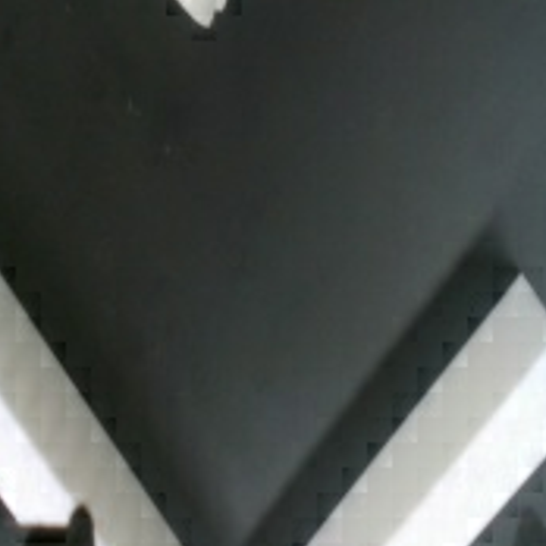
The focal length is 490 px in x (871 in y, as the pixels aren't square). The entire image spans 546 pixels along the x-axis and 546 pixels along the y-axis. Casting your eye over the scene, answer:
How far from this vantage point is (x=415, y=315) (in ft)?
0.635

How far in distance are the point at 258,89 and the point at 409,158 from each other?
57 millimetres

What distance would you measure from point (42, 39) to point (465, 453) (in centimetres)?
17.1

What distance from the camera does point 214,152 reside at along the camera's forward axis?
18.3 centimetres

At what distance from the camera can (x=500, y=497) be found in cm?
18.0

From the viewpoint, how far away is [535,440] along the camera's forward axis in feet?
0.573

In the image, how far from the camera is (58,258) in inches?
7.55

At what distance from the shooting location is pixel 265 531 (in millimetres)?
214

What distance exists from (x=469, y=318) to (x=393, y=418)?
1.46 inches

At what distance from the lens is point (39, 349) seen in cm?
19.1

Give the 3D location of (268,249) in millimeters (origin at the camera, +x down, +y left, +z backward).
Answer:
(-5, 2, -190)

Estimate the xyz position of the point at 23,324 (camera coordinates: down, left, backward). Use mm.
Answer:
(11, 95, -189)

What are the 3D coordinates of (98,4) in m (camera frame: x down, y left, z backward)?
(-0.052, 0.060, -0.173)

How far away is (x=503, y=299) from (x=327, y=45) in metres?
0.086

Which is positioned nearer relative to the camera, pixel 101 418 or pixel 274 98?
pixel 274 98

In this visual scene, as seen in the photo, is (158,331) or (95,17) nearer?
(95,17)

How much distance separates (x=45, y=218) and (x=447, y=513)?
162 mm

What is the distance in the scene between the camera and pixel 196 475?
20.8cm

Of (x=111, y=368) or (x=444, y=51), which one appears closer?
(x=444, y=51)

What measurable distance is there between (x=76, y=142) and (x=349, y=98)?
0.100 meters

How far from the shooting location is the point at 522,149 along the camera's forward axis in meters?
0.180
